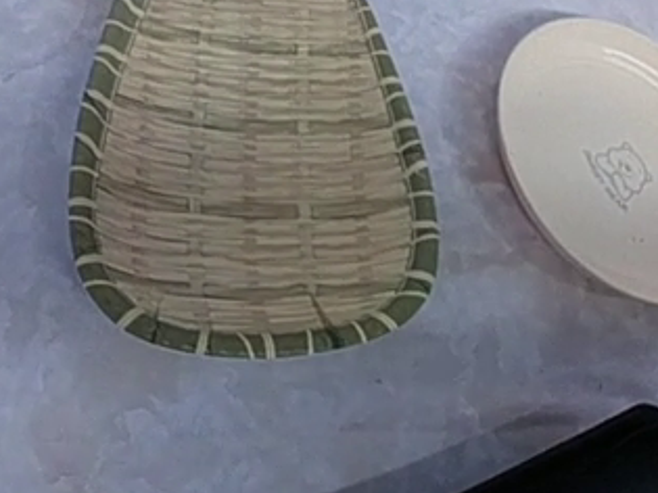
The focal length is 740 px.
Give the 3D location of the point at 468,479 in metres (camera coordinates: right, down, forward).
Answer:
(0.066, 0.113, 0.339)

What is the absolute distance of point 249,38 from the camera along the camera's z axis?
37.7cm

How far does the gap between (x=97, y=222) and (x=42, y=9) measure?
14.8 centimetres

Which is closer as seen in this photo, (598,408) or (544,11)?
(598,408)

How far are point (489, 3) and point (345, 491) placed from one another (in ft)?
1.066

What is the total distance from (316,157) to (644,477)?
0.230 meters

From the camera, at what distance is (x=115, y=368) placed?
316mm

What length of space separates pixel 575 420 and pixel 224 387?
7.14 inches

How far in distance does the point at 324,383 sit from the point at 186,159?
0.125 metres

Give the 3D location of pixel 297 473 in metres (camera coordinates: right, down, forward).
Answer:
(-0.015, 0.101, 0.320)

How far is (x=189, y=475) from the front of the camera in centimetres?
30.7

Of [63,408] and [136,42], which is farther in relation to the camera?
[136,42]

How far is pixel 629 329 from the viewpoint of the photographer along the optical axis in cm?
39.7

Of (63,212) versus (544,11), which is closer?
(63,212)

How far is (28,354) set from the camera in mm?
308

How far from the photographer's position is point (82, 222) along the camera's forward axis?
30.1 centimetres

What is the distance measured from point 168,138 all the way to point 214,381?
0.117 metres

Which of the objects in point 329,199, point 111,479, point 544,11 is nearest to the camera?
point 111,479

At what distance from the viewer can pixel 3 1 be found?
36.9 centimetres

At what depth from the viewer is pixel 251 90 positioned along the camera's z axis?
1.227 ft

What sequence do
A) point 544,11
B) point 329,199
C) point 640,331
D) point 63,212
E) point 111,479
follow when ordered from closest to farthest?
point 111,479
point 63,212
point 329,199
point 640,331
point 544,11

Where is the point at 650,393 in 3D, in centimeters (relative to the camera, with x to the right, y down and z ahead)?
(17.9, 8.5, 38.3)

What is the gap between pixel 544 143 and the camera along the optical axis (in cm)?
42.3
